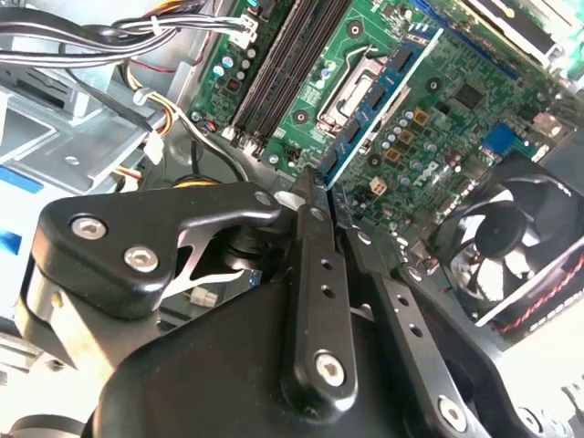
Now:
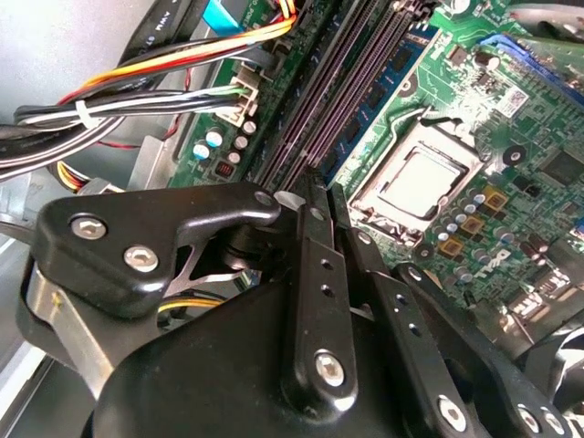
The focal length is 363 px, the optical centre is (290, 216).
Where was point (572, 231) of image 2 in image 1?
[480, 148]
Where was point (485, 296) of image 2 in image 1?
[423, 202]
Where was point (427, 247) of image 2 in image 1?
[376, 157]
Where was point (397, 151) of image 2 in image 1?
[351, 77]
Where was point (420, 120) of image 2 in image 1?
[365, 55]
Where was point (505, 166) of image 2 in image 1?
[428, 93]
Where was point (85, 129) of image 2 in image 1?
[153, 35]
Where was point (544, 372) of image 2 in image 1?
[450, 236]
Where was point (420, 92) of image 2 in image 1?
[365, 35]
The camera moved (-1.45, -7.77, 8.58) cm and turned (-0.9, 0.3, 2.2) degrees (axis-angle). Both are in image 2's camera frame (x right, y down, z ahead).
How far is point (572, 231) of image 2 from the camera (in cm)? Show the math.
Match in image 1: (480, 148)
Lens distortion: small
With the camera's turn undone = (480, 148) rotated by (0.9, -0.3, -2.2) degrees = (475, 135)
Disparity in x = 475 - 572 = -97 px
Pixels from centre = 475 - 290 = 185 px
Depth = (focal length × move right - pixels from centre × move ahead) / disparity = (363 × (-1.45) - 185 × 8.58) / (-97) = (-526.35 - 1587.3) / (-97) = -2113.65 / (-97) = 21.8 cm
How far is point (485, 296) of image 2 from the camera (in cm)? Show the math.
Match in image 1: (423, 202)
Lens distortion: small
With the camera's turn undone = (423, 202) rotated by (0.9, -0.3, -2.2) degrees = (420, 191)
Disparity in y = 191 - 296 = -105 px
Pixels from centre = 191 - 216 = -25 px
Depth = (focal length × move down - pixels from centre × move ahead) / disparity = (363 × (-7.77) - (-25) × 8.58) / (-105) = (-2820.51 - (-214.5)) / (-105) = -2606.01 / (-105) = 24.8 cm
